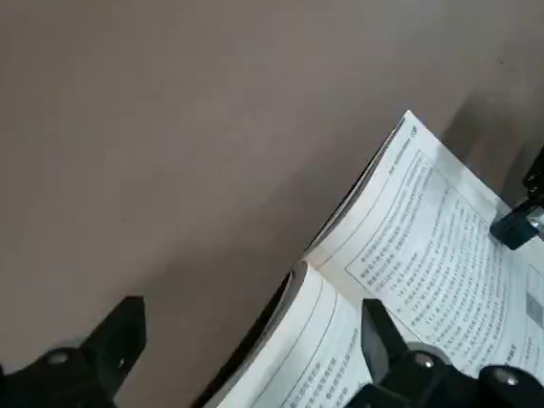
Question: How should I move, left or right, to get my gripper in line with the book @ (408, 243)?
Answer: right

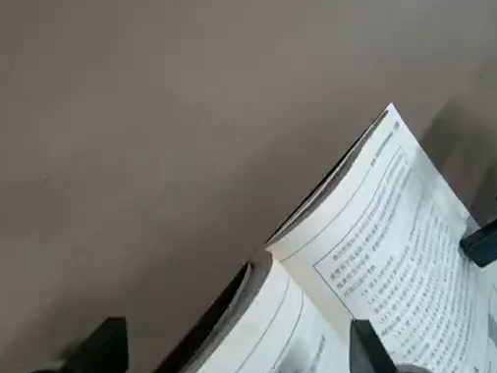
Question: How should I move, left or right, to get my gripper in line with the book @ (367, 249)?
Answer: right

